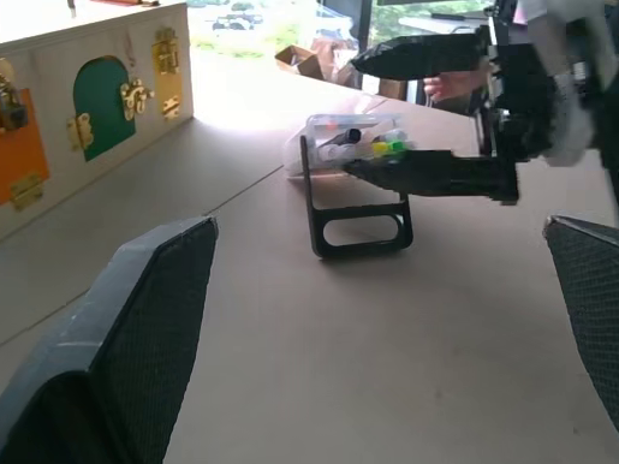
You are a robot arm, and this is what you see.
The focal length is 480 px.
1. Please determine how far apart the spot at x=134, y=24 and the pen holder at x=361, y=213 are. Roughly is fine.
24 cm
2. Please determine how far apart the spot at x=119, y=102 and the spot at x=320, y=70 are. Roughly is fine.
78 cm
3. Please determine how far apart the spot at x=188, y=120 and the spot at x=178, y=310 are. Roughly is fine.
46 cm
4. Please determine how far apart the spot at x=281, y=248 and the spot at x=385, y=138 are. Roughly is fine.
11 cm
